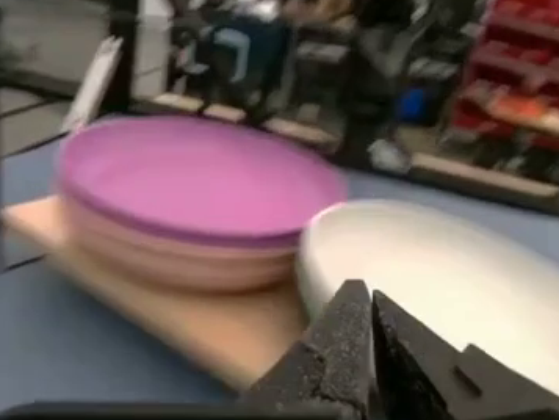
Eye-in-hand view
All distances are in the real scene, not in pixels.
Give me the direct distance from the point at (254,281) to the point at (16,370). A rough figure will do. Use a full sentence.
Between the point at (254,281) and the point at (16,370), the distance is 13 cm.

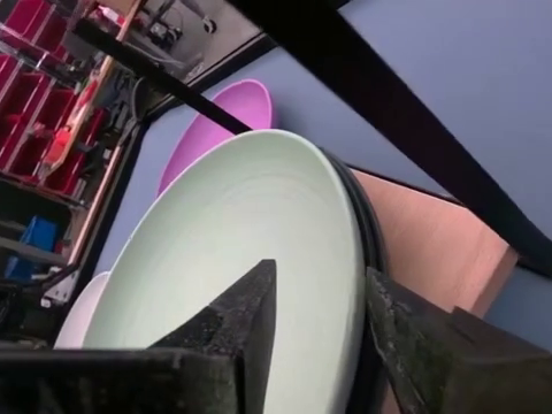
Give me the direct distance from the point at (466,25) to the point at (413,372). A rough figure will do. Use a full sentence.
Between the point at (466,25) and the point at (413,372), the distance is 24 cm.

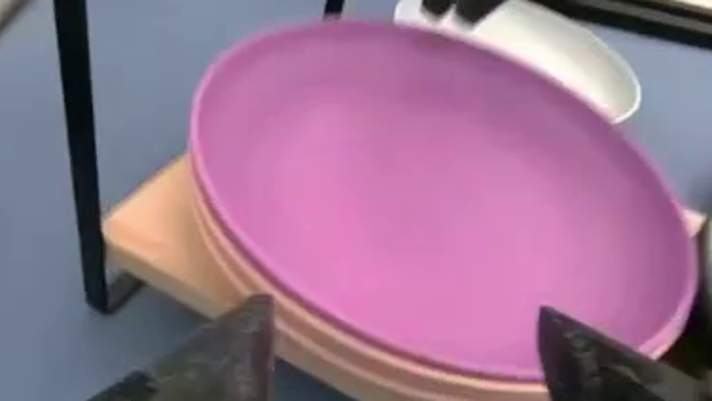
Give me the direct distance from the point at (300,122) to the point at (332,36). A rough figure will do. Use a full sentence.
Between the point at (300,122) and the point at (332,36), the distance is 5 cm.

